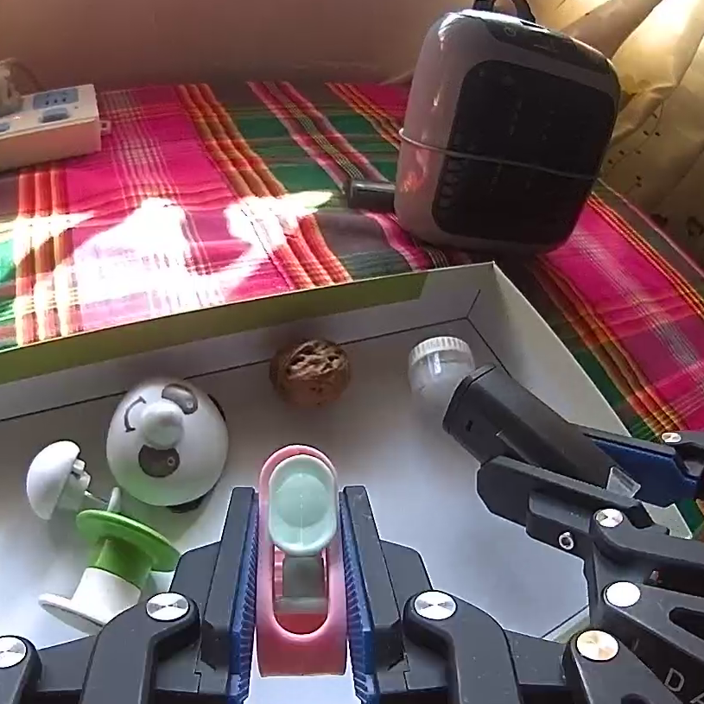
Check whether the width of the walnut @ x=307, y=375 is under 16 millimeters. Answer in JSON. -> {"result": false}
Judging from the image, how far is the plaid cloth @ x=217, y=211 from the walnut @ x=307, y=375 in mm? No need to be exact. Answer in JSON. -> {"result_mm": 142}
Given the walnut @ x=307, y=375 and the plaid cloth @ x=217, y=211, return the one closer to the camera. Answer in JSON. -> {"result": "walnut"}
